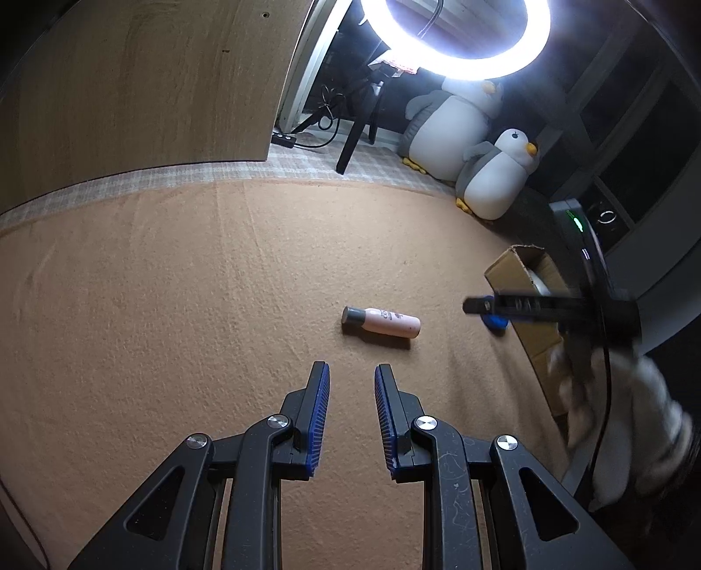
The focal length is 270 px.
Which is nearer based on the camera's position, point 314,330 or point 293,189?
point 314,330

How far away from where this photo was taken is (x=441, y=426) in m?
0.07

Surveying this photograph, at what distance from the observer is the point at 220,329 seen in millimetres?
187

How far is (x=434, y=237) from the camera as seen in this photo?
1.217 feet

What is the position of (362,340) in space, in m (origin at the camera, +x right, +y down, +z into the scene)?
(0.010, 0.036, 0.233)

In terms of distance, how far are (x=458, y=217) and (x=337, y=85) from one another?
1.031 feet

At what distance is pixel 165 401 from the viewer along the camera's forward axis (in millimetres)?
143

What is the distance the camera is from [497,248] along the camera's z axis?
1.490ft

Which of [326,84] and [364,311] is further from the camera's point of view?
[326,84]

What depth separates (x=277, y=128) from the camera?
384 millimetres

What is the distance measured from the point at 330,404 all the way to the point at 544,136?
1096 mm

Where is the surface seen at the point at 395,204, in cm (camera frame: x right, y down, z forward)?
(6.5, -14.0, 37.9)

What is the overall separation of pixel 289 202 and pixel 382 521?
324 millimetres

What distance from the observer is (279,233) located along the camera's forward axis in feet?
0.86

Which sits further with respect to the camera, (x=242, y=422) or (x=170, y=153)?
(x=170, y=153)

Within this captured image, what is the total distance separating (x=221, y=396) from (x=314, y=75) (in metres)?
0.45

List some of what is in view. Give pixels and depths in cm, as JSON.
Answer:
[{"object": "pink bottle", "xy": [380, 321], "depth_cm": 23.1}]

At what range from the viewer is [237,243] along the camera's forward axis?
0.769ft
